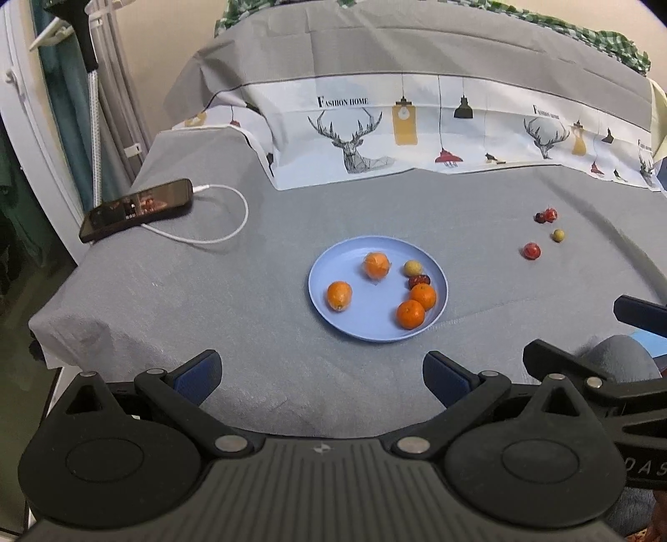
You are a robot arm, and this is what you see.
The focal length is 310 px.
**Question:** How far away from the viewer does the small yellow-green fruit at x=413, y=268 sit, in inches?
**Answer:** It's 17.5 inches away.

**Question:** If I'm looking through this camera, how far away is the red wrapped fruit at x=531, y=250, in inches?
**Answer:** I'd say 17.9 inches.

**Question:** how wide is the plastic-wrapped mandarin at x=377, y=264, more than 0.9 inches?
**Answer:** Yes.

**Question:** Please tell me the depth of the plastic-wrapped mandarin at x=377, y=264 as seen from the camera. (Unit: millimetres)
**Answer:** Looks like 434 millimetres.

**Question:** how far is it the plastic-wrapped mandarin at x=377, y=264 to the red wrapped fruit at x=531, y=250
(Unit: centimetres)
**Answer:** Around 29.0 centimetres, point to point.

